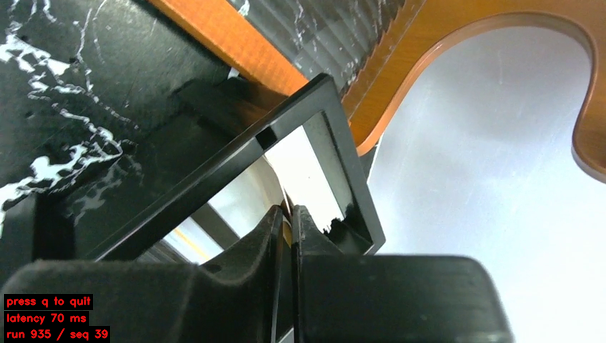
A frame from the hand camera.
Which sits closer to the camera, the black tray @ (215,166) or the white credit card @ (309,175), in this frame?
It's the black tray.
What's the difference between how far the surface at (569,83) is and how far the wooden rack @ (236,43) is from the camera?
4.8 cm more distance.
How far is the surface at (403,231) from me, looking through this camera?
30.5 cm from the camera.
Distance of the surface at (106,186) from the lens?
It's roughly 14.0 cm from the lens.
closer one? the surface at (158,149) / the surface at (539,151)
The surface at (158,149) is closer to the camera.
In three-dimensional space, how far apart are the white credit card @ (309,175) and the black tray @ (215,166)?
Just about 6.8 cm.
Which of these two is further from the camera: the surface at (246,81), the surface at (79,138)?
The surface at (246,81) is the more distant one.
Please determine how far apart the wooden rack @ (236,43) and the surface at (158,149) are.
Roughly 6.4 cm.
